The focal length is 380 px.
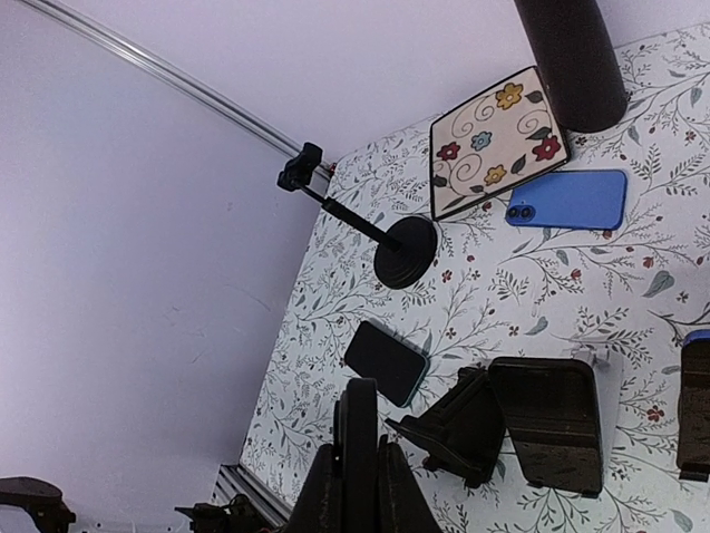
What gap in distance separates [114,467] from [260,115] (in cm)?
81.4

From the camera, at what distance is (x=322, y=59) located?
596mm

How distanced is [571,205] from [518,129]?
6.10 inches

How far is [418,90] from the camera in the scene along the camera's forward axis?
23.89 inches

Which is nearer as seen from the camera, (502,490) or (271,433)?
(502,490)

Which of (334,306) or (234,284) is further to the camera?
(234,284)

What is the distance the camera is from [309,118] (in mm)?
764

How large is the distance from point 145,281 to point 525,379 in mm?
682

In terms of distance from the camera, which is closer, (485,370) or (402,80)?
(485,370)

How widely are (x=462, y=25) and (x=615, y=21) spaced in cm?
22.1

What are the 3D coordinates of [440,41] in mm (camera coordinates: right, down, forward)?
(130, -339, 495)

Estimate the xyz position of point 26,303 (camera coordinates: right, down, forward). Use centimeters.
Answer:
(-59.5, 6.9, 50.5)

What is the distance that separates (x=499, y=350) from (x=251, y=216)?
2.018 feet

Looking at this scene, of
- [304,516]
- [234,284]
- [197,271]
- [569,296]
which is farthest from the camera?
[234,284]

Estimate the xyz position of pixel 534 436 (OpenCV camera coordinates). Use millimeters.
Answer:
(127, 121, 231)

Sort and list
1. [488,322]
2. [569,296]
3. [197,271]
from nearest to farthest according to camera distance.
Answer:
[569,296] → [488,322] → [197,271]

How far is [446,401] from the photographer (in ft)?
1.084

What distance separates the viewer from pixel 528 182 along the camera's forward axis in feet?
1.374

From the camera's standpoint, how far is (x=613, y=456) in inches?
9.36

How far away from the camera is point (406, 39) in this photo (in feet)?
1.675

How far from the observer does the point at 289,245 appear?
0.869 m

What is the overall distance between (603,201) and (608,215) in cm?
1.9

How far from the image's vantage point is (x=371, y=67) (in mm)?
587
